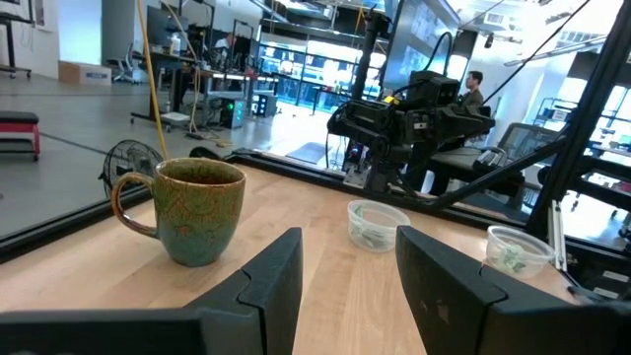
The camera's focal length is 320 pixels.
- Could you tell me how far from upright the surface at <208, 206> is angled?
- 3°
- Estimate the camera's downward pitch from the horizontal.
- 18°
